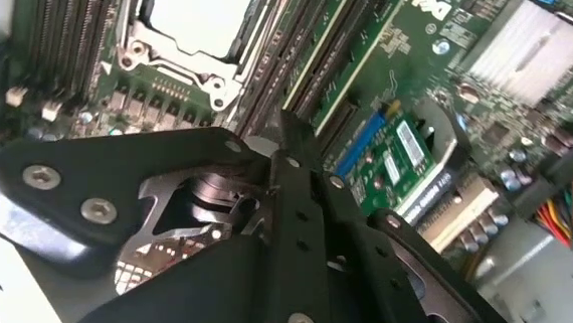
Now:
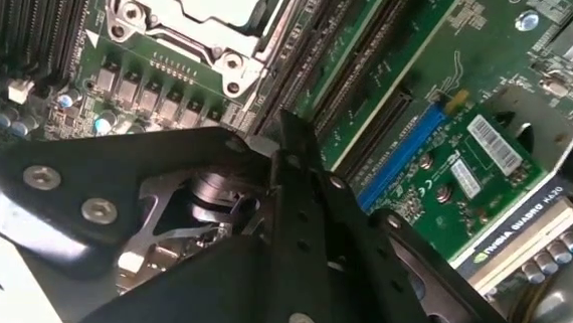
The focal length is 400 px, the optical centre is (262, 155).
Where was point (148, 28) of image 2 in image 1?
[150, 60]
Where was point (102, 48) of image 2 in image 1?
[114, 75]
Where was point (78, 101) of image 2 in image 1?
[96, 116]
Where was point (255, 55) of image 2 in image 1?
[235, 78]
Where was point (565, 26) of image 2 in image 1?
[470, 50]
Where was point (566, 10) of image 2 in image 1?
[470, 38]
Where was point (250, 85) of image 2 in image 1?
[232, 100]
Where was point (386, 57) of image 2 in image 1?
[334, 78]
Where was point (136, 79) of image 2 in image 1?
[141, 99]
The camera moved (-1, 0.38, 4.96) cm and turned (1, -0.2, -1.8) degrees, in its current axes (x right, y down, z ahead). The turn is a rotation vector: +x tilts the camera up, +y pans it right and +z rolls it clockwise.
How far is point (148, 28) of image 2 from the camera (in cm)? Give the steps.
Match in image 1: (150, 60)
Lens distortion: small
Without the rotation = (150, 60) rotated by (-1, 0.2, 1.8) degrees = (155, 64)
Shift in y = 64 - 28 = 36 px
Pixels from centre = 64 - 155 = -91 px
Depth = (focal length × move down - pixels from centre × move ahead) / shift = (400 × 0.38 - (-91) × 4.96) / 36 = (152 - (-451.36)) / 36 = 603.36 / 36 = 16.8 cm
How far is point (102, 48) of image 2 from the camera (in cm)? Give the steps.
Match in image 1: (114, 75)
Lens distortion: small
Without the rotation = (114, 75) rotated by (-1, 0.2, 1.8) degrees = (119, 78)
Shift in y = 78 - 48 = 30 px
Pixels from centre = 78 - 155 = -77 px
Depth = (focal length × move down - pixels from centre × move ahead) / shift = (400 × 0.38 - (-77) × 4.96) / 30 = (152 - (-381.92)) / 30 = 533.92 / 30 = 17.8 cm
